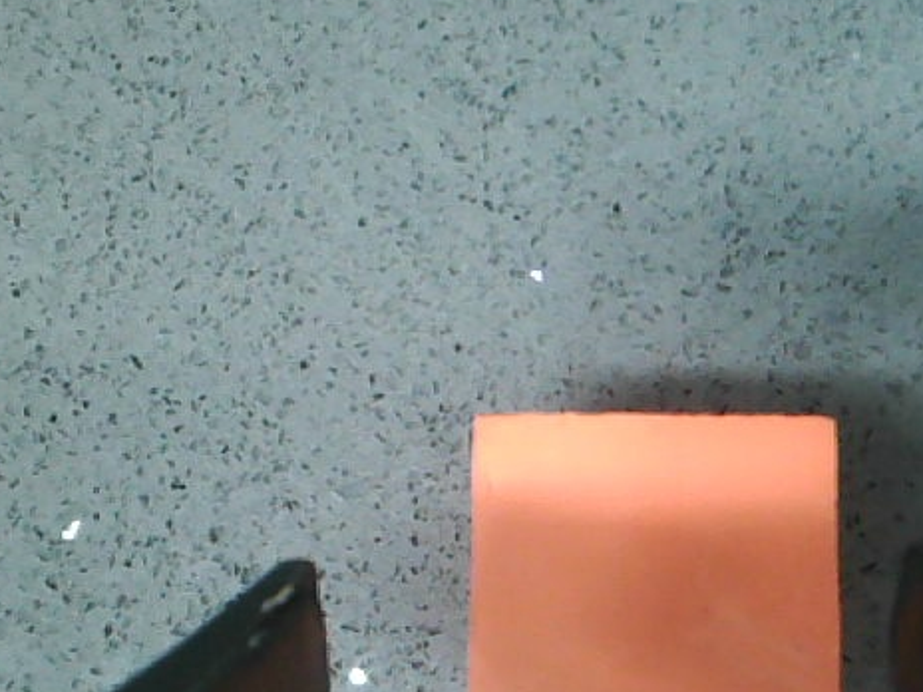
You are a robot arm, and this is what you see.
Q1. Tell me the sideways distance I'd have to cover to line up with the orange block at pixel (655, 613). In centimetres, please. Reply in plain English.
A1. To line the gripper up with the orange block at pixel (655, 613), it needs to move 0.4 cm to the right.

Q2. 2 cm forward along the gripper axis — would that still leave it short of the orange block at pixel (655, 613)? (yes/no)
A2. Yes.

